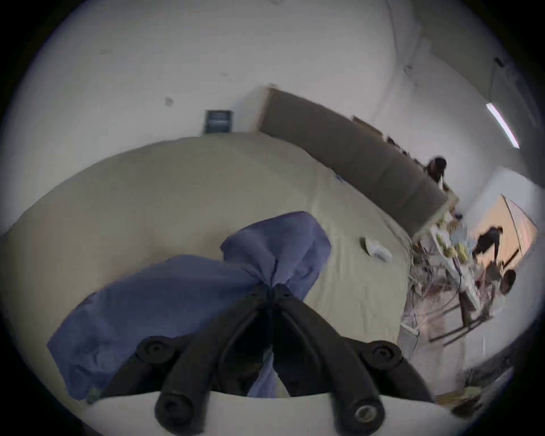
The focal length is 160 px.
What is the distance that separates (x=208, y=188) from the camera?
1.350 feet

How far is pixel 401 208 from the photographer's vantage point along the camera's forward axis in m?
0.61

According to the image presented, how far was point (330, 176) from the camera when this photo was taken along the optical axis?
69.1 centimetres

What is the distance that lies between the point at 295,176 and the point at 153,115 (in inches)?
28.00

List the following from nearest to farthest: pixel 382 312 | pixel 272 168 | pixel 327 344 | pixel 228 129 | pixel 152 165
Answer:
pixel 327 344 < pixel 382 312 < pixel 152 165 < pixel 272 168 < pixel 228 129

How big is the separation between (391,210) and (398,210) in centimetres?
3.7

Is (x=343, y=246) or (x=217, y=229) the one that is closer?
(x=217, y=229)

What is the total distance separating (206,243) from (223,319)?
10.28 inches

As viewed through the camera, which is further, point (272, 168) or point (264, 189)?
point (272, 168)

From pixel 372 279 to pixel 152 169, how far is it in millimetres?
740

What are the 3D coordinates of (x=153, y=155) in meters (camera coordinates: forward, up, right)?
(0.436, 0.223, -0.421)

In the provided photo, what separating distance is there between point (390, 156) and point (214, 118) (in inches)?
33.63

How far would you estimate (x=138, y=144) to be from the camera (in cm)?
48.2

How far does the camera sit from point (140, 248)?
0.782 feet

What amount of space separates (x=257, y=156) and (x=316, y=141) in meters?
0.31

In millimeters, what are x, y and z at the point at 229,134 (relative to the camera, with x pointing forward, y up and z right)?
(712, 421, -217)

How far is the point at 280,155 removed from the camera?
675mm

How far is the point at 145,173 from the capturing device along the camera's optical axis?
36.9 cm

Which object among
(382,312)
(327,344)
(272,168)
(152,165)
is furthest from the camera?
(272,168)

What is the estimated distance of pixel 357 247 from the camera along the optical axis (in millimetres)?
469

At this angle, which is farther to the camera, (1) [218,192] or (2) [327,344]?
(1) [218,192]

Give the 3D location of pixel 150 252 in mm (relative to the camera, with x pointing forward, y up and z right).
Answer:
(243, -64, -232)

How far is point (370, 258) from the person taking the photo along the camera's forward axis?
1.491 ft
